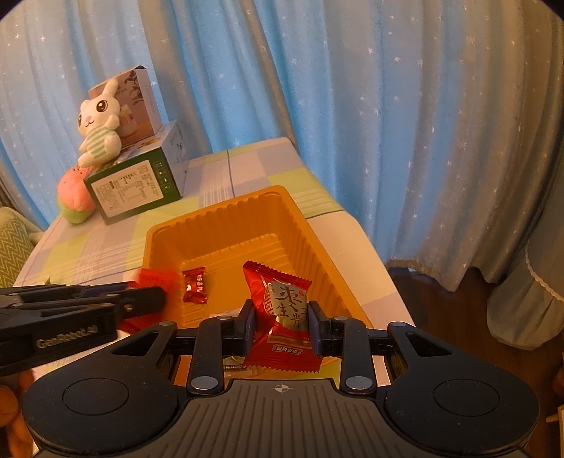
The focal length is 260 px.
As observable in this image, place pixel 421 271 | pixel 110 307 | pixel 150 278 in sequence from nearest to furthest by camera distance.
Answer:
pixel 110 307
pixel 150 278
pixel 421 271

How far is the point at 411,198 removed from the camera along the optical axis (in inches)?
35.90

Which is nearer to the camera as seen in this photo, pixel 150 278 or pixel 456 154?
pixel 150 278

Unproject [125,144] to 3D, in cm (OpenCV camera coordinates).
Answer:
(-38.1, -24.4, 53.7)

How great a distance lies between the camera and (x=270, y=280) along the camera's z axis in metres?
0.141

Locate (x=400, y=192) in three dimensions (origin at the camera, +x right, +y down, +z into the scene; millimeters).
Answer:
(442, -191, 891)

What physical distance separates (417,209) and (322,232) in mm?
729

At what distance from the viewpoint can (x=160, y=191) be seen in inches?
20.19

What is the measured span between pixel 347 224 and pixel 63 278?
56.5 centimetres

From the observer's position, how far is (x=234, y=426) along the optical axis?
0.043 m

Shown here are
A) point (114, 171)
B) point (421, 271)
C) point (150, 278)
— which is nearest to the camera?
point (150, 278)

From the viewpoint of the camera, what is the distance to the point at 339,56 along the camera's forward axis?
1.903ft

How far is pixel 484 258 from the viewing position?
39.99 inches

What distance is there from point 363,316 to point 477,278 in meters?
1.287

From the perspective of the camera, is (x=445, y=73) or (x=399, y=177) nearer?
(x=445, y=73)

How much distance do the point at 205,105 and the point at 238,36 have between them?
0.766ft

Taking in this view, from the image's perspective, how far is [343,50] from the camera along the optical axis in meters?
0.560

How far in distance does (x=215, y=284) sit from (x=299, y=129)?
57.7 centimetres

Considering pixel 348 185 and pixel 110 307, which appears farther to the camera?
pixel 348 185

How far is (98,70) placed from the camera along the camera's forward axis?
0.579 meters

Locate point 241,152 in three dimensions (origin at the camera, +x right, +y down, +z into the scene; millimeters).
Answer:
(-103, -242, 669)

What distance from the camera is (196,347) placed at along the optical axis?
0.074 meters

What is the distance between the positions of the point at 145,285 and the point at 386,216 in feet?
3.117
